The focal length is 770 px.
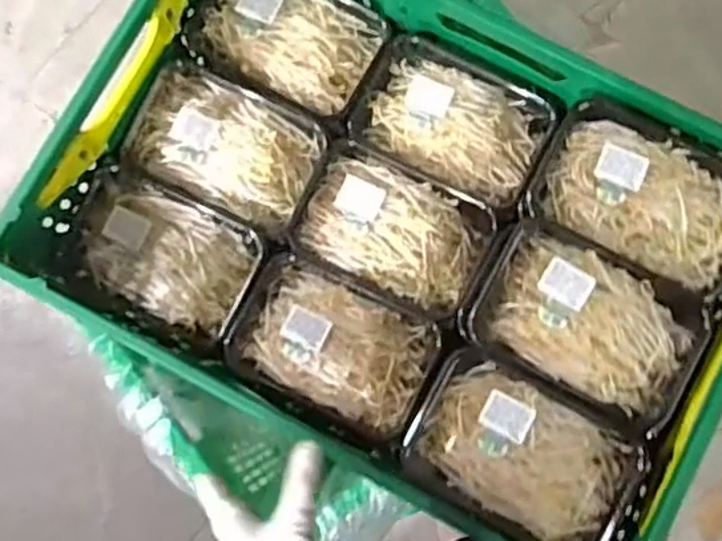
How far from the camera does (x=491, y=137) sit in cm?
72.5

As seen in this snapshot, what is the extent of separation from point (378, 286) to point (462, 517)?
0.221 m

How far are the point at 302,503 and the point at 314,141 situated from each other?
0.371m

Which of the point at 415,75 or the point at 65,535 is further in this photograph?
the point at 65,535

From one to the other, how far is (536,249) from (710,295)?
0.155m

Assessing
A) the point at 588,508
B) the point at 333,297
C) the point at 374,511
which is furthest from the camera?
the point at 374,511

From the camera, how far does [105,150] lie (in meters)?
0.734

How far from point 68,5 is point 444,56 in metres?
1.171

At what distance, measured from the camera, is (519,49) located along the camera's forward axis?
66.8 centimetres

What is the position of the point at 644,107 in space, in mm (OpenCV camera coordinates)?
(245, -141, 643)

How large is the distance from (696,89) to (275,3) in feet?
3.832

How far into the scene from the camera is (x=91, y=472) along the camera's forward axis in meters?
1.422

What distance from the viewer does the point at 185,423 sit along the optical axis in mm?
868

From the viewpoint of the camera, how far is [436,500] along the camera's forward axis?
0.629 m

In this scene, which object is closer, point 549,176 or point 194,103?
point 549,176

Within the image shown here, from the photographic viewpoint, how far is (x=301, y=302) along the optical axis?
2.349ft

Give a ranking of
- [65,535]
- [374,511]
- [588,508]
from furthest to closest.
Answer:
[65,535] > [374,511] > [588,508]

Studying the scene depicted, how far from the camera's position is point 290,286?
0.729 metres

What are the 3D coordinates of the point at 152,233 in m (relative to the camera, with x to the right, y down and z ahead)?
(-0.192, -0.035, 0.727)

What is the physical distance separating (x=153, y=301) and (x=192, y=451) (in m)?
0.190

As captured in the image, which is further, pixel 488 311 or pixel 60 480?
pixel 60 480

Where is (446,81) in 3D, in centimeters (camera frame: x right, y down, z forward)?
(8.2, -18.1, 72.6)

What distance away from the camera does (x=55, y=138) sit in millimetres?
683
